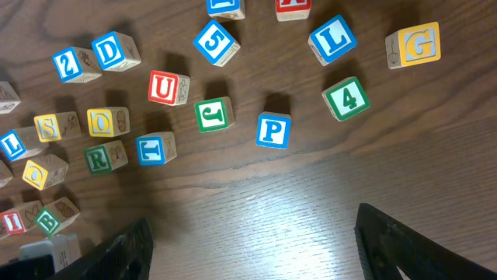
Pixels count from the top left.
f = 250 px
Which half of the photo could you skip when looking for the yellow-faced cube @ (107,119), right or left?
Right
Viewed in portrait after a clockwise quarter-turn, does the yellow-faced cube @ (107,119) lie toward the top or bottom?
Top
